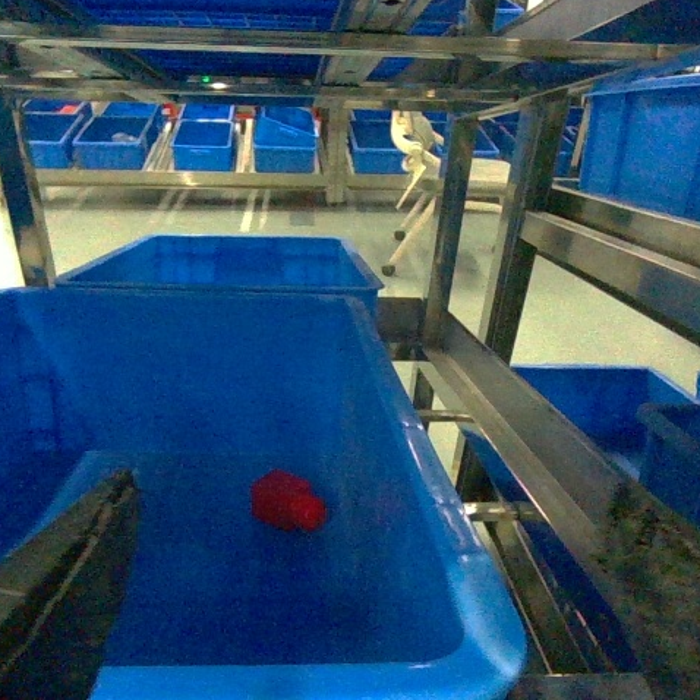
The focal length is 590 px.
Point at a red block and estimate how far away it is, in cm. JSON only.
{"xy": [286, 500], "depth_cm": 46.2}
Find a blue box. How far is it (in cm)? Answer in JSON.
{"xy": [485, 614], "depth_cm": 16.3}
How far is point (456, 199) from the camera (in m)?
0.92
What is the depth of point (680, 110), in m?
0.75
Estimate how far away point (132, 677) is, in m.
0.14
